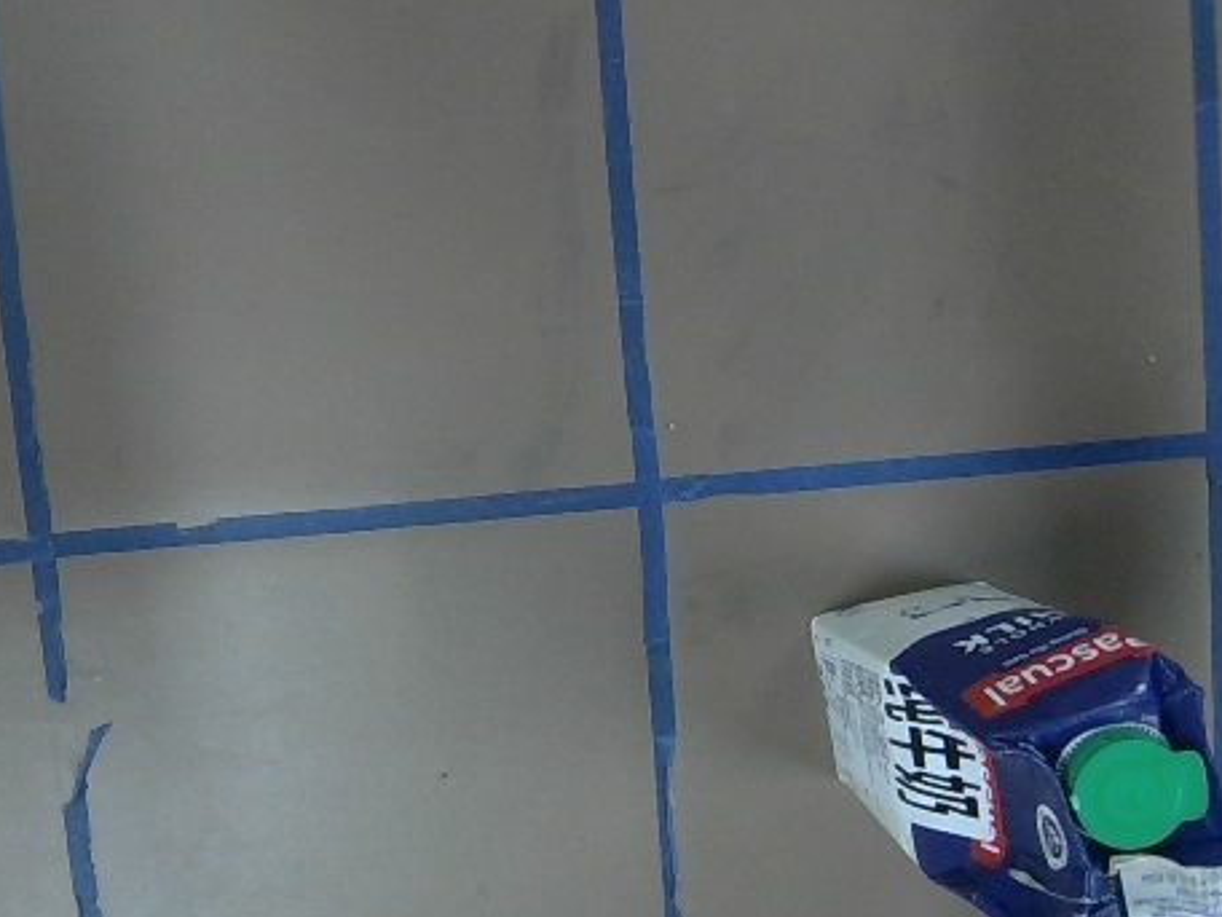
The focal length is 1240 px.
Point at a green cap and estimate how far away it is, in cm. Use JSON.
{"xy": [1134, 786], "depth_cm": 32.8}
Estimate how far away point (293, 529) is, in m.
0.500
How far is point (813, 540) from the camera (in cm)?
51.0
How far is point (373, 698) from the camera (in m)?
0.509
